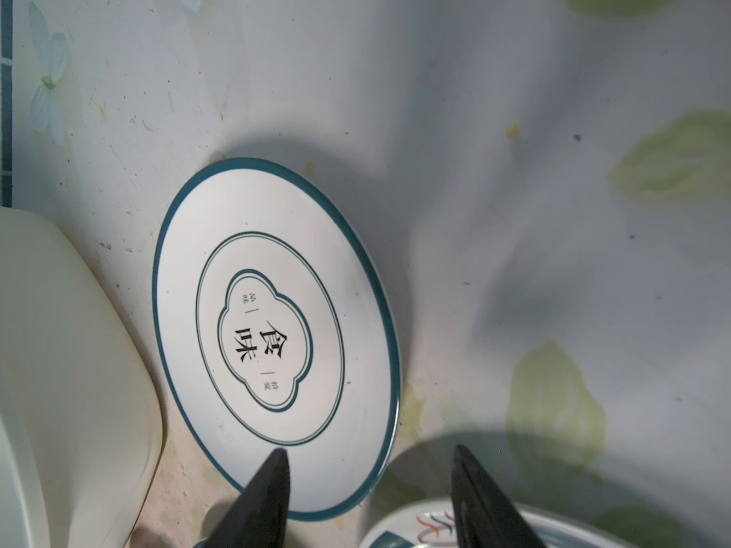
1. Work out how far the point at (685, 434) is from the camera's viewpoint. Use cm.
roughly 9.3 centimetres
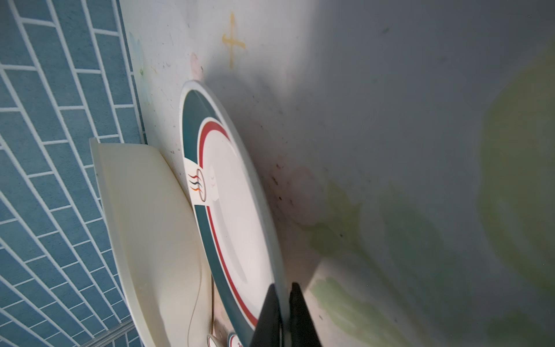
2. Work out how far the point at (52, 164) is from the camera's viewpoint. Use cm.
roughly 40.6 centimetres
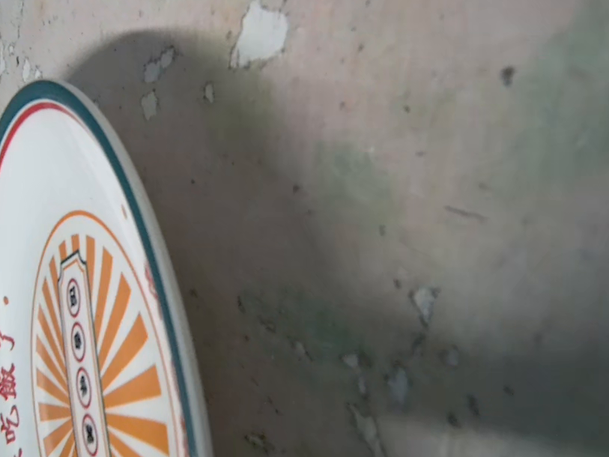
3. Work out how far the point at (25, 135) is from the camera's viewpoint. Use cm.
roughly 14.0 centimetres
